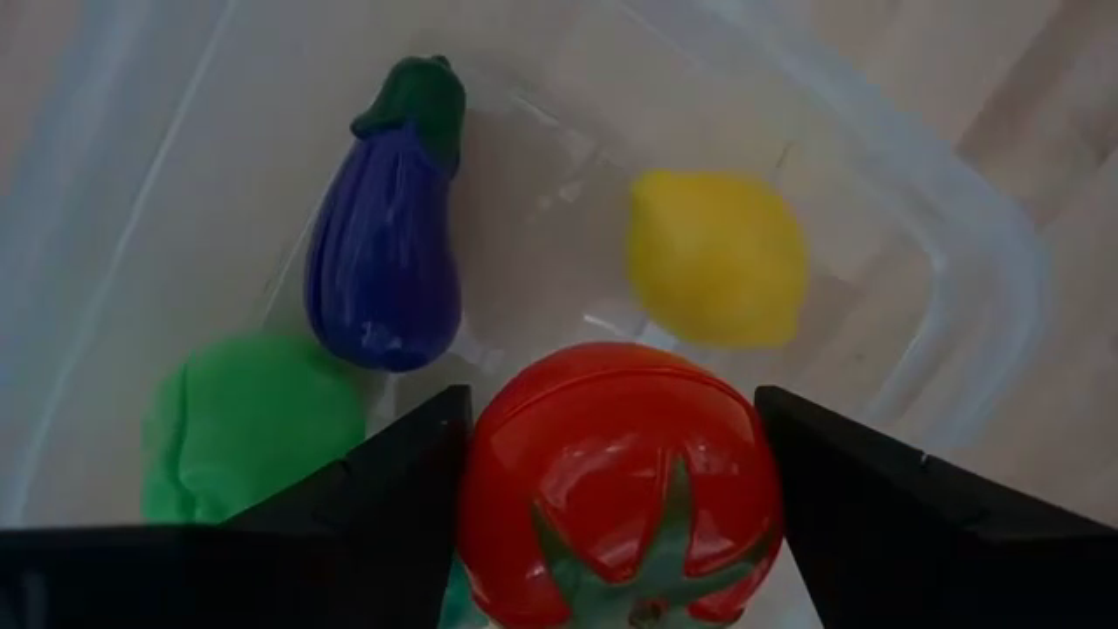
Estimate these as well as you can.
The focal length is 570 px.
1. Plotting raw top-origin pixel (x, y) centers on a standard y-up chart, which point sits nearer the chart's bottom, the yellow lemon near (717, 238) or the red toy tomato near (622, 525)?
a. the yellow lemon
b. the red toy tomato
a. the yellow lemon
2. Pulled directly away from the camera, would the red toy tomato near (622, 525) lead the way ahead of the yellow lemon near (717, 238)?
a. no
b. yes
a. no
